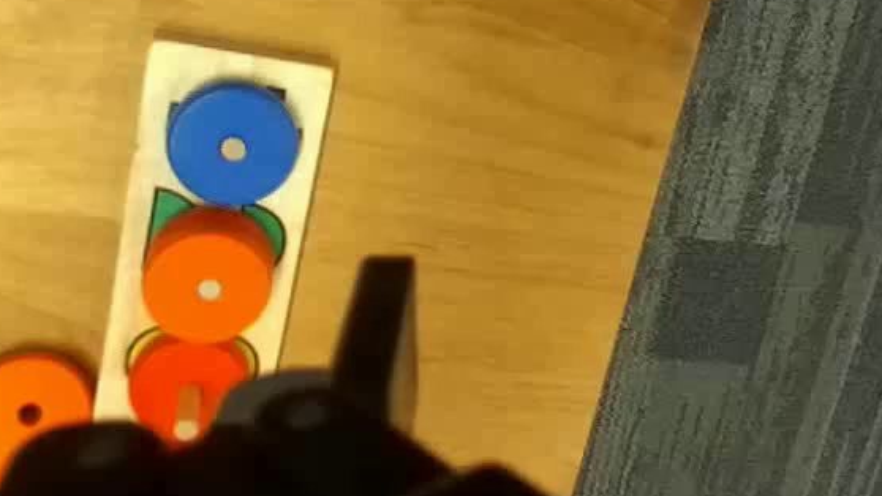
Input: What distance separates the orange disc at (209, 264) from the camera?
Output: The camera is 13.4 inches from the orange disc at (209, 264).
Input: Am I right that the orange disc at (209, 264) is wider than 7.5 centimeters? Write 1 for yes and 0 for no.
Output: 0
